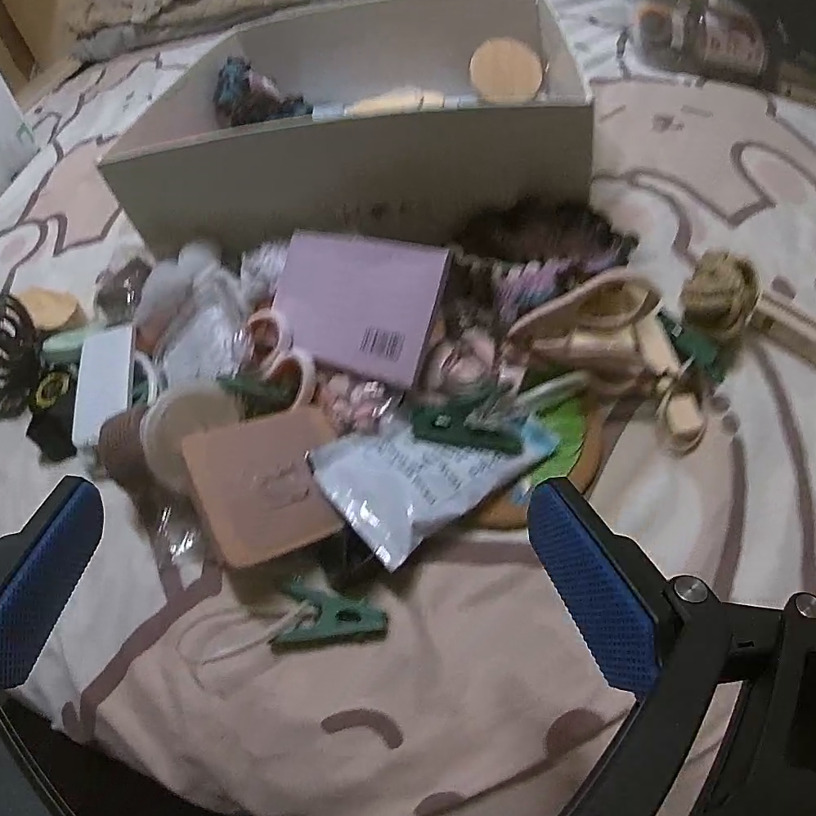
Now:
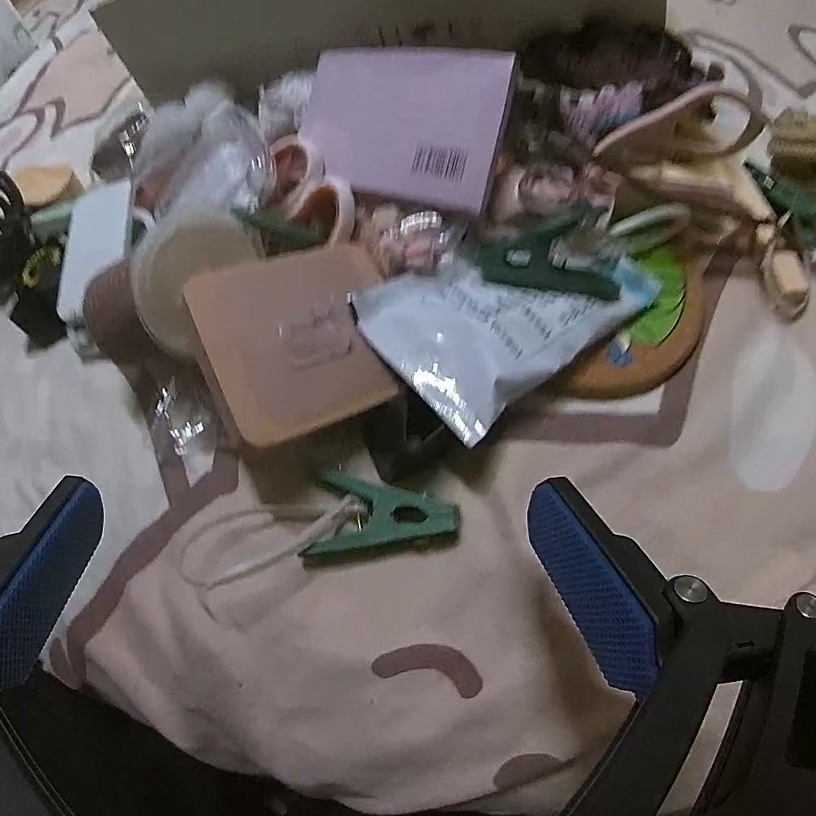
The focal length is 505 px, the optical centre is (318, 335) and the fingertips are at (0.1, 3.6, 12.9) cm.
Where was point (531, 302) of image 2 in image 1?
[449, 457]
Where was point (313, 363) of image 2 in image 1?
[279, 505]
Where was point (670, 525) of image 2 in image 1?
[554, 627]
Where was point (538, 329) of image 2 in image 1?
[450, 481]
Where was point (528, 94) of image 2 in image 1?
[466, 267]
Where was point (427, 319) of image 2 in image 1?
[366, 472]
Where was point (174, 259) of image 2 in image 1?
[174, 420]
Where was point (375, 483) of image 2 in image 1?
[325, 592]
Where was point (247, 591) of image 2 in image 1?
[228, 668]
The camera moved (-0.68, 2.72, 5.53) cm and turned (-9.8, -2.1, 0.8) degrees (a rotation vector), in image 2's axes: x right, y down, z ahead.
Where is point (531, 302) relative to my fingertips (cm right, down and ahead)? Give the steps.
Same point in image 1: (449, 457)
Lens distortion: too large to triangulate
Depth ≈ 16.0 cm
Right of the camera ≈ 7.2 cm
Down from the camera ≈ -1.1 cm
Offset = (right, down, depth) − fingertips = (7.2, -1.1, 16.0) − (0.1, 3.6, 12.9) = (7.1, -4.7, 3.1) cm
Between the fingers? no
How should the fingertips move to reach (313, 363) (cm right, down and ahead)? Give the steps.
Same point in image 1: (279, 505)
Lens distortion: too large to triangulate
Depth ≈ 16.0 cm
Right of the camera = (x − centre x) × depth / focal length = (313 − 318) × 16.0 / 505 = -0.2 cm
Down from the camera = (y − centre y) × depth / focal length = (363 − 335) × 16.0 / 505 = 0.9 cm
Offset = (right, down, depth) − fingertips = (-0.2, 0.9, 16.0) − (0.1, 3.6, 12.9) = (-0.3, -2.7, 3.1) cm
Between the fingers? no
